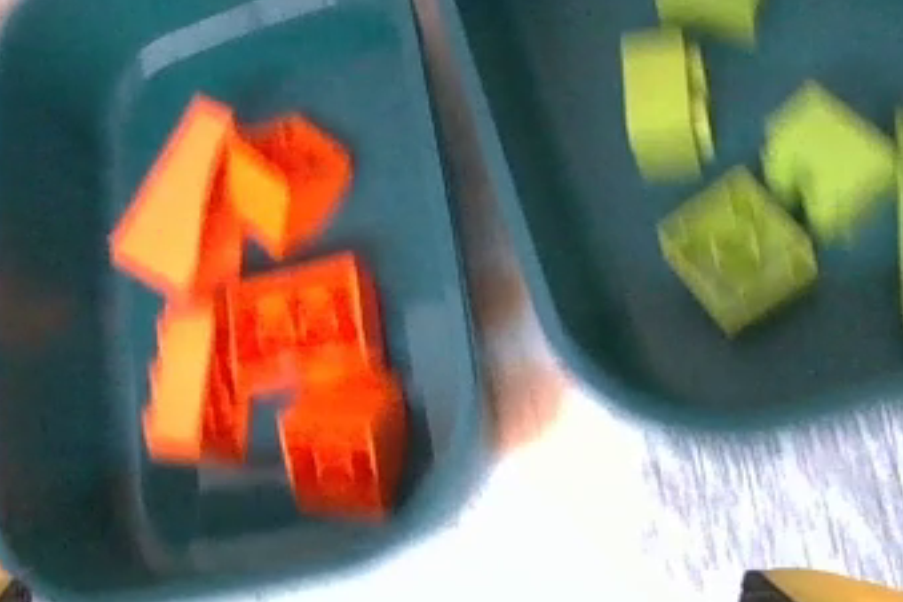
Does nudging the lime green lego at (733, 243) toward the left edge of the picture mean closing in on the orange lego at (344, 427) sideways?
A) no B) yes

B

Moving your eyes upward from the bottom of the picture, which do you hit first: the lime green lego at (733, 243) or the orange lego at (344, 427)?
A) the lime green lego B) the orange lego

B

